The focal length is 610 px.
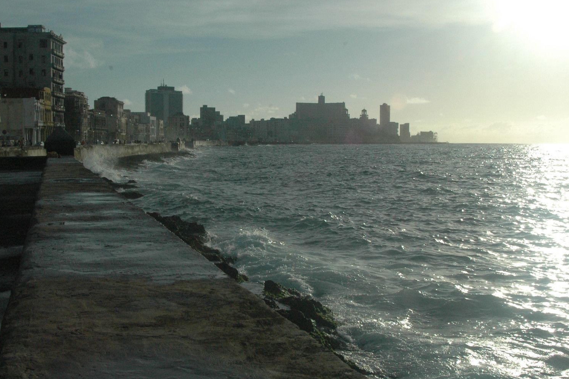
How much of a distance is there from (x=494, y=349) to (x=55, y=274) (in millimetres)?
4765

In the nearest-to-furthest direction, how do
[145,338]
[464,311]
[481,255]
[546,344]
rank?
1. [145,338]
2. [546,344]
3. [464,311]
4. [481,255]

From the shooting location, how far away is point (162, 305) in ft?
10.0

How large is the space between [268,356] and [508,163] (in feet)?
267

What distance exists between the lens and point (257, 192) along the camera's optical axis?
2829cm

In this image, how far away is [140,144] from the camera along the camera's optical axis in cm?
7328

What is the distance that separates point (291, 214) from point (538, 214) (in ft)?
28.1

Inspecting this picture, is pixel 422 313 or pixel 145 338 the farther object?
pixel 422 313

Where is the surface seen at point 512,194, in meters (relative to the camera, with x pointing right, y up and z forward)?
(10.98, -0.23, 29.94)

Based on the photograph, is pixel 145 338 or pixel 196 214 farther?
pixel 196 214

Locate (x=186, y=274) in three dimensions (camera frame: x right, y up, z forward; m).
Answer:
(-0.60, -0.52, 3.74)

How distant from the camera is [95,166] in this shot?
119 ft

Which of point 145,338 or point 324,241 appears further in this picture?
point 324,241

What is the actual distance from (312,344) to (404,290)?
265 inches

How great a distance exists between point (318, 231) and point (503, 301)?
7.15 meters

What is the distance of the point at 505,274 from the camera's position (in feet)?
34.4

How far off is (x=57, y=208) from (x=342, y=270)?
506 cm

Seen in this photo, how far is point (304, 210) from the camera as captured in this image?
20.3 m

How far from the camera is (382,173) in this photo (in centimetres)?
4788

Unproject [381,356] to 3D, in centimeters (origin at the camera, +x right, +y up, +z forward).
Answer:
(96, -167, 615)

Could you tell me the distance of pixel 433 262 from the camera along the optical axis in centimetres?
1147

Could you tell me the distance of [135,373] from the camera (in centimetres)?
223

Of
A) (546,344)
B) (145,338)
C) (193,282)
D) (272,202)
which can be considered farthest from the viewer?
(272,202)
